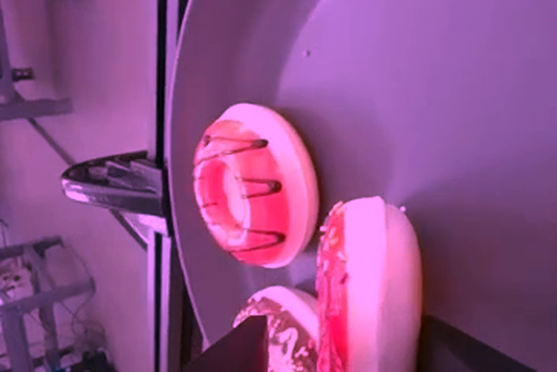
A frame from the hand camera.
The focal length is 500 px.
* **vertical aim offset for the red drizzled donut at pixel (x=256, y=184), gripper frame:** up by 2.6 cm
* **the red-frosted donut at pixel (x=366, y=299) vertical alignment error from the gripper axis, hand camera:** up by 1.2 cm
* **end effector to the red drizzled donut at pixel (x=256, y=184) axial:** 4.1 cm
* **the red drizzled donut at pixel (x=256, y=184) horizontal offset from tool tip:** left by 2.3 cm
